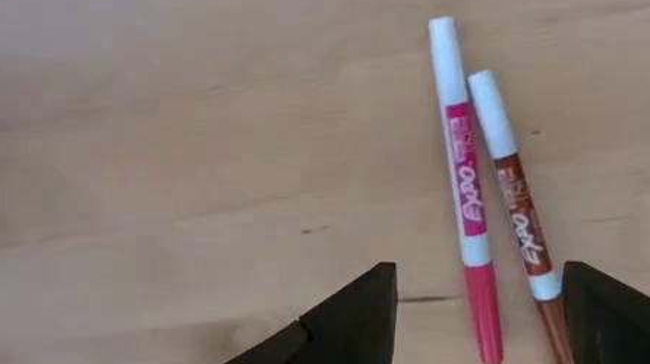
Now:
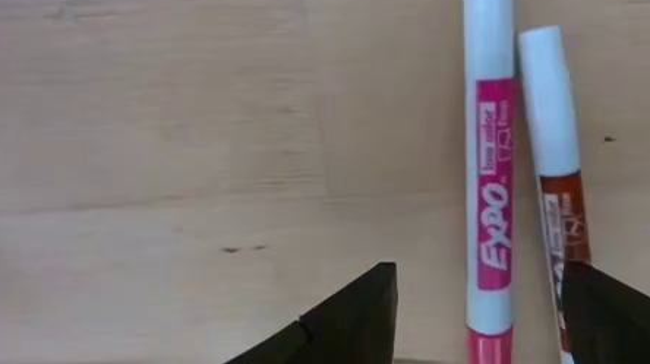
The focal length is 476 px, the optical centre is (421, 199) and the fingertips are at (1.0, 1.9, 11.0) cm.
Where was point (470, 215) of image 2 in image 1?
[454, 188]
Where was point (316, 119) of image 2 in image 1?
[352, 142]
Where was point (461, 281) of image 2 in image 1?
[455, 235]
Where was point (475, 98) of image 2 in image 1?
[446, 116]
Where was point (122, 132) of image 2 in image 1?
[235, 162]
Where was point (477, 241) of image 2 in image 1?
[460, 204]
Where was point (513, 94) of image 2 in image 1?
[469, 110]
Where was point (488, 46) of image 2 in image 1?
[449, 86]
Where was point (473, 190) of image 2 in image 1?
[453, 172]
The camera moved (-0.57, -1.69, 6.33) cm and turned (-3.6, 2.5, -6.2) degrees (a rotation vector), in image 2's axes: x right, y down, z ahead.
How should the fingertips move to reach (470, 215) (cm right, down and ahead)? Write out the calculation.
Match in image 1: (454, 188)
Lens distortion: small
Without the rotation = (454, 188) rotated by (3.6, -2.5, 6.2) degrees = (436, 161)
Shift in y = 161 − 215 = -54 px
Pixels from centre = 161 − 199 = -38 px
Depth = (focal length × move down − pixels from centre × move ahead) ÷ shift = (476 × (-1.69) − (-38) × 6.33) ÷ (-54) = (-804.44 − (-240.54)) ÷ (-54) = -563.9 ÷ (-54) = 10.4 cm
Right of the camera = (x − centre x) × depth ÷ focal length = (470 − 421) × 10.4 ÷ 476 = 1.1 cm
Down from the camera = (y − centre y) × depth ÷ focal length = (215 − 199) × 10.4 ÷ 476 = 0.3 cm
From the fingertips = (right, down, depth) − fingertips = (1.1, 0.3, 10.4) − (1.0, 1.9, 11.0) = (0.1, -1.6, -0.6) cm
Between the fingers? maybe
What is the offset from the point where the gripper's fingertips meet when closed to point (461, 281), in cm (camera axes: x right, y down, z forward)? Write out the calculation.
Match in image 1: (455, 235)
Lens distortion: small
Without the rotation = (455, 235) rotated by (3.6, -2.5, 6.2) degrees = (432, 207)
Shift in y = 207 − 281 = -74 px
Pixels from centre = 207 − 199 = 8 px
Depth = (focal length × move down − pixels from centre × move ahead) ÷ shift = (476 × (-1.69) − 8 × 6.33) ÷ (-74) = (-804.44 − 50.64) ÷ (-74) = -855.08 ÷ (-74) = 11.6 cm
Right of the camera = (x − centre x) × depth ÷ focal length = (461 − 421) × 11.6 ÷ 476 = 1.0 cm
Down from the camera = (y − centre y) × depth ÷ focal length = (281 − 199) × 11.6 ÷ 476 = 2.0 cm
From the fingertips = (right, down, depth) − fingertips = (1.0, 2.0, 11.6) − (1.0, 1.9, 11.0) = (0.0, 0.1, 0.6) cm
Between the fingers? maybe
